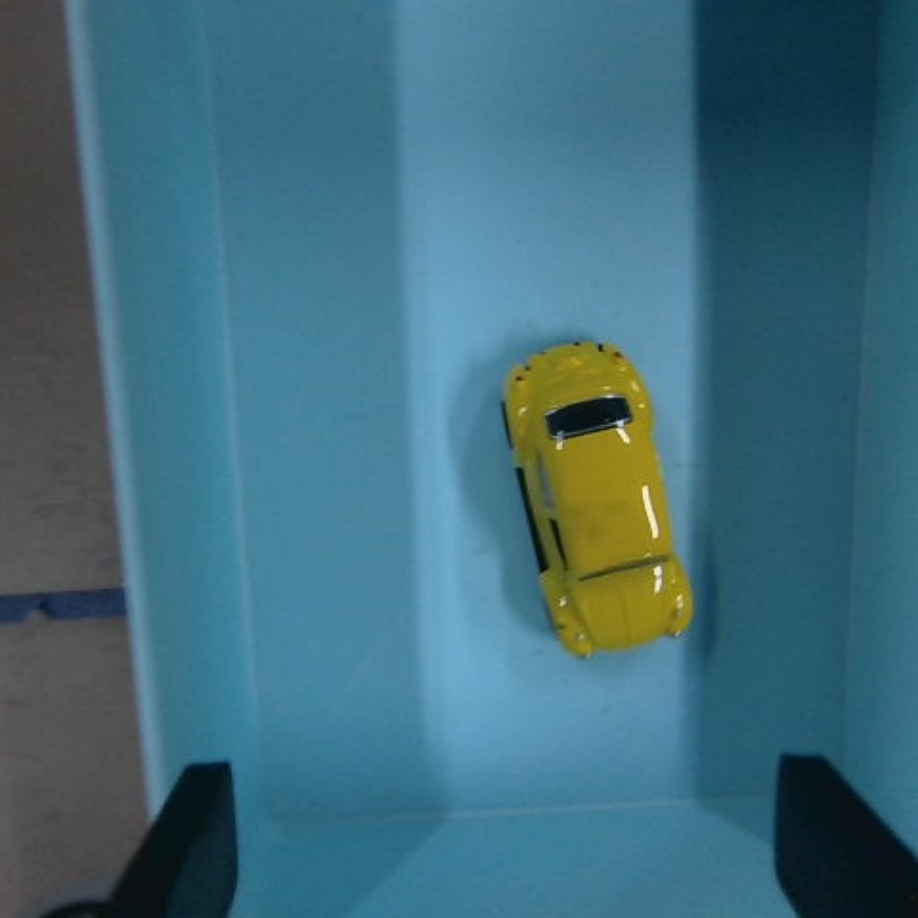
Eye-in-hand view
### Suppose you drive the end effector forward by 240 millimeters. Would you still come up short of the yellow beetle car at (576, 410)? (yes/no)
No

